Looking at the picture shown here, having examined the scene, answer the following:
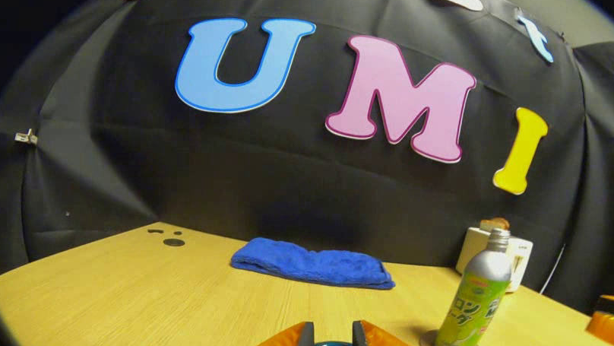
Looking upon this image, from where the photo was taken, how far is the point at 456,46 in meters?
0.560

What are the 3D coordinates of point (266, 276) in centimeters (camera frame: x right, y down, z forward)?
(-8.6, 22.6, 44.1)

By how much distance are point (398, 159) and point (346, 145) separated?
13.9 centimetres

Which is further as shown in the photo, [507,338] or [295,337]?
[507,338]

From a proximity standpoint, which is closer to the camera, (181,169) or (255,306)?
(255,306)

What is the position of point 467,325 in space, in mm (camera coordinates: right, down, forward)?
(178, 188, 179)

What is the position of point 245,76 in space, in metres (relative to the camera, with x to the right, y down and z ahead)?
(-0.164, -0.285, 0.575)

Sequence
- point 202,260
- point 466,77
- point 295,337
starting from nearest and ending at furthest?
1. point 295,337
2. point 202,260
3. point 466,77

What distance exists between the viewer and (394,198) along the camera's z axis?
615 mm

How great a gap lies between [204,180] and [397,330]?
1.928ft

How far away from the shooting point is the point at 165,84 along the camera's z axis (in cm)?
56.3

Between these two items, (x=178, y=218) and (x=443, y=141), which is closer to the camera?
(x=443, y=141)

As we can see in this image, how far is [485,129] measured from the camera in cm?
57.8

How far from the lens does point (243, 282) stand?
0.393 meters

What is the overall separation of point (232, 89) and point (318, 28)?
0.966 feet

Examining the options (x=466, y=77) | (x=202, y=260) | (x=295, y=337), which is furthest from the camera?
(x=466, y=77)

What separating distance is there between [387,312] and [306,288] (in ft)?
0.519

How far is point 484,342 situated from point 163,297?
481 mm

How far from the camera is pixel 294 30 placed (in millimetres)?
562

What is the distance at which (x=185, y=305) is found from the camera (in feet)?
0.864

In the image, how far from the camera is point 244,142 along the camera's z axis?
607 millimetres

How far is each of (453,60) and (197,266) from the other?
2.910 feet

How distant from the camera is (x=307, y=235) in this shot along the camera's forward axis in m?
0.636
